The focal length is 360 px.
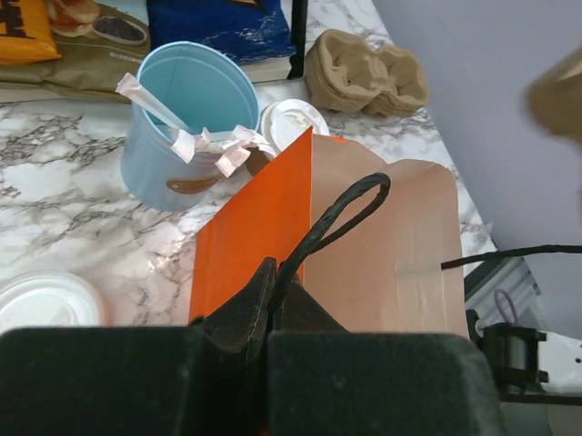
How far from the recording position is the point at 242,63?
0.470 m

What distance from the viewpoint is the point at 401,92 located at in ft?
1.998

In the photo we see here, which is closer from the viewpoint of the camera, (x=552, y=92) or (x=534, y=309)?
(x=552, y=92)

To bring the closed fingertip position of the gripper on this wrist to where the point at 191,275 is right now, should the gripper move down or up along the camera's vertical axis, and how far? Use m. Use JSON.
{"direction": "down", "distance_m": 0.042}

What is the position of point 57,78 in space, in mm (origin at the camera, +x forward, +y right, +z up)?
(341, -228, 139)

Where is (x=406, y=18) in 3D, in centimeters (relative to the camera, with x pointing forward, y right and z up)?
(72.6, 23.2, 42.0)

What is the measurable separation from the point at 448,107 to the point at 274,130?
0.491 meters

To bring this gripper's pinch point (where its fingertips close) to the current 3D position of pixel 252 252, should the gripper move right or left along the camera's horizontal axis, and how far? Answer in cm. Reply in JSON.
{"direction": "left", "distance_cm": 2.1}

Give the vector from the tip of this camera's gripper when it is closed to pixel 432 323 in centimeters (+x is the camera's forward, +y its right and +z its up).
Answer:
(12.1, 11.2, -5.9)

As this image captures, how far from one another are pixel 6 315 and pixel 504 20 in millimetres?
788

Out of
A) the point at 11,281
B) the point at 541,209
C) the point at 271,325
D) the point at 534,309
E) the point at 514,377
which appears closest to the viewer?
the point at 271,325

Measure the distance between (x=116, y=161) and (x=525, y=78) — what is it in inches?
25.76

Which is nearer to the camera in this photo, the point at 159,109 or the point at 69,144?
the point at 159,109

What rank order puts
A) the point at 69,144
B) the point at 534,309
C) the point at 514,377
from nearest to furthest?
the point at 69,144, the point at 514,377, the point at 534,309

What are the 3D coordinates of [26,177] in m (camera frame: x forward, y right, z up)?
(0.354, -0.268, 0.045)

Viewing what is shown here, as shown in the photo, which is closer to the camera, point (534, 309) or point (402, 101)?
point (402, 101)

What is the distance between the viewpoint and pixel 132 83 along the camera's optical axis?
0.773 feet

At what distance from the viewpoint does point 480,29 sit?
2.064 feet

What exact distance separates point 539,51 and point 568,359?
1.565 ft

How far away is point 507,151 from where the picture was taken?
0.662 metres

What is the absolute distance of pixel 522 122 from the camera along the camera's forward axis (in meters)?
0.628

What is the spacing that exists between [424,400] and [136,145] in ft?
1.074

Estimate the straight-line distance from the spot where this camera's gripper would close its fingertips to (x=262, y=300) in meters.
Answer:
0.051

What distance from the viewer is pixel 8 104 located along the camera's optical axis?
0.362 m

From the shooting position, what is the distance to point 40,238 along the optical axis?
0.346 metres

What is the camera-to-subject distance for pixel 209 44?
0.427m

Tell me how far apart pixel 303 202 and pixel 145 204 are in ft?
0.899
